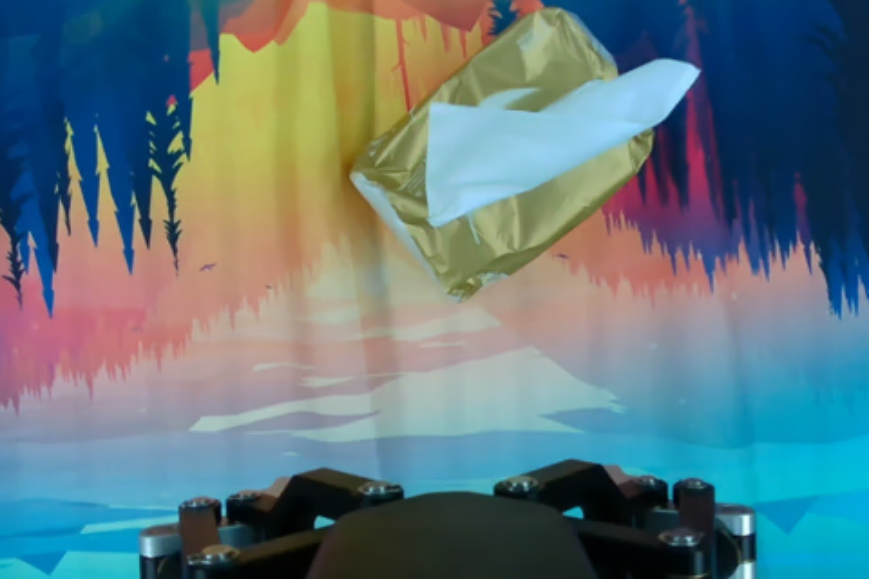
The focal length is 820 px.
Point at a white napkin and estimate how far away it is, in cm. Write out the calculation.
Position in the image: (502, 151)
Edges: (426, 169), (686, 63)
Apparent size = sqrt((686 - 426)^2 + (169 - 63)^2) = 281 px
Real size ≈ 12.5 cm
Distance from the camera = focal length * real size / apparent size = 820 * 12.5 / 281 = 36.5 cm
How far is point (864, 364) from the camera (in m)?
0.446
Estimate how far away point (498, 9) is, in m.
0.439
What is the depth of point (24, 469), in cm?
44.0
